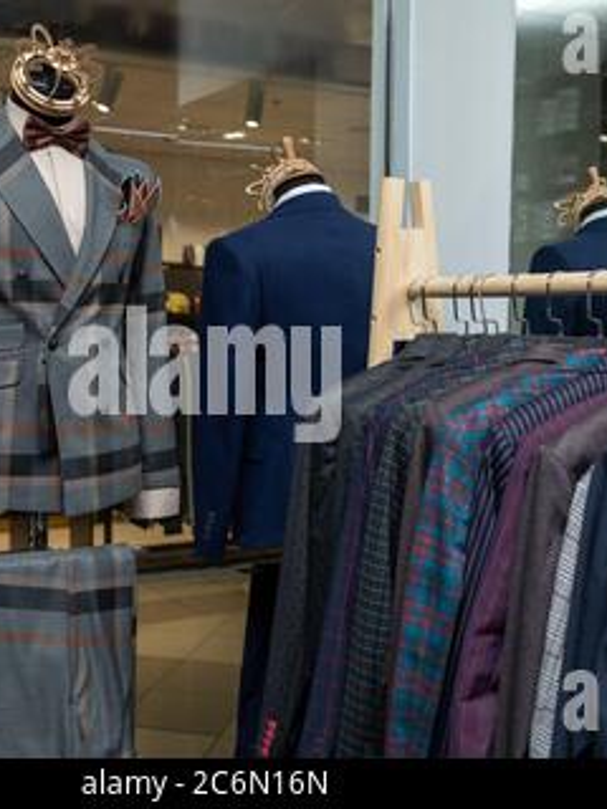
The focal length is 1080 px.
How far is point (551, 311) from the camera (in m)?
1.667
